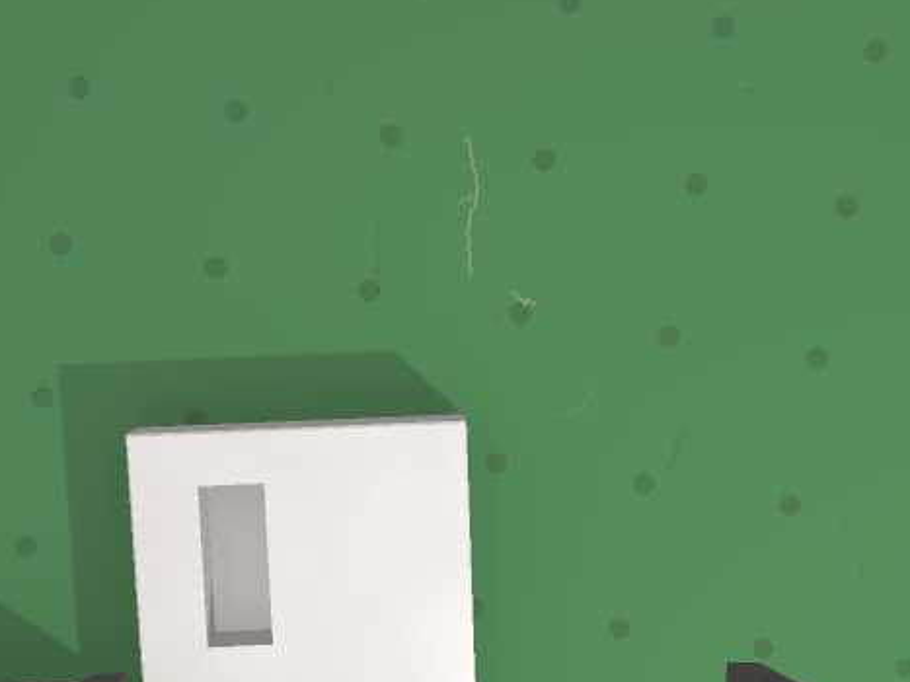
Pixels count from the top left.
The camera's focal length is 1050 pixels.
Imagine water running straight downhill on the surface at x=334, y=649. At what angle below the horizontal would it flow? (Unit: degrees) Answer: 0°
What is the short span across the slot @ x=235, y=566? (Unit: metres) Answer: 0.014 metres
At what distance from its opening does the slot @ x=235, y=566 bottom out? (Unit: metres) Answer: 0.010 metres
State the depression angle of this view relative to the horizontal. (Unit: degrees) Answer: 85°
